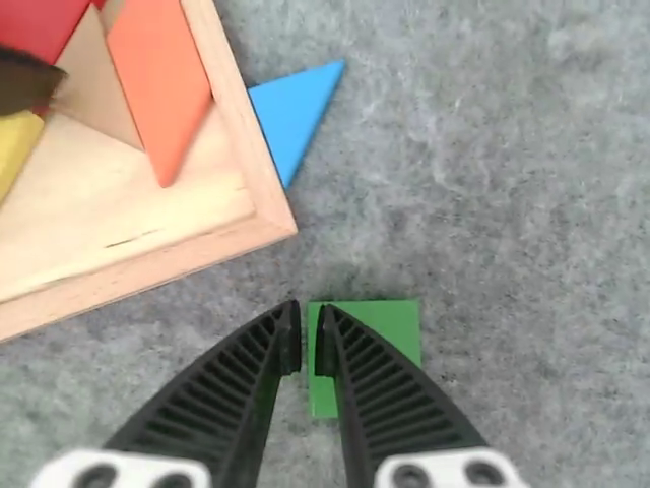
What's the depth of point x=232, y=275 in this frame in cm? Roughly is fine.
Looks like 15cm.
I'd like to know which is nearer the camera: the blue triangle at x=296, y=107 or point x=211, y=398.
I'd say point x=211, y=398.
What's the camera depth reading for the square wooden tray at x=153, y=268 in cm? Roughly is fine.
Looks like 14cm.
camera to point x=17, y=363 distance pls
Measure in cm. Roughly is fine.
Estimated at 14cm.
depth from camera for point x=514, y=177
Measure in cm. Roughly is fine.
Point x=514, y=177 sits about 16cm away.
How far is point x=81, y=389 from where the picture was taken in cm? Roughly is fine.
Somewhere near 14cm.
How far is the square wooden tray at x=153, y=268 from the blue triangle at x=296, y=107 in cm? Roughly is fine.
Approximately 7cm.
